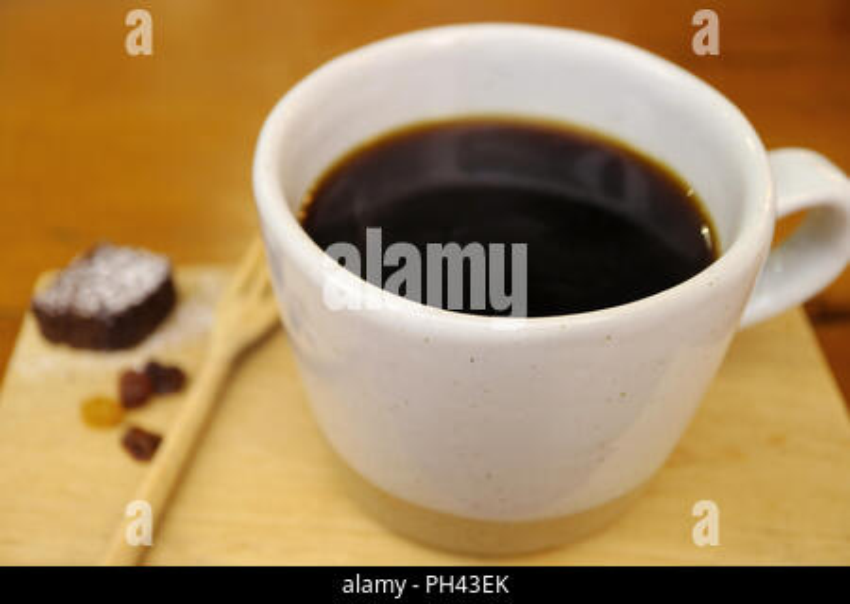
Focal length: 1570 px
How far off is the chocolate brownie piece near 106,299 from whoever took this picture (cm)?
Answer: 33.8 centimeters, roughly.
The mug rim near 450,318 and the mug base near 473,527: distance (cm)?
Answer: Around 5.6 centimeters.
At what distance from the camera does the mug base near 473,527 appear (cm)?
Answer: Depth: 29.0 centimeters.
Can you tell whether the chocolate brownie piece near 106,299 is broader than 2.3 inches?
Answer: No.
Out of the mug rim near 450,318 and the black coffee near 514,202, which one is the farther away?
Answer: I think the black coffee.
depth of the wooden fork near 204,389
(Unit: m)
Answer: 0.321 meters or so.
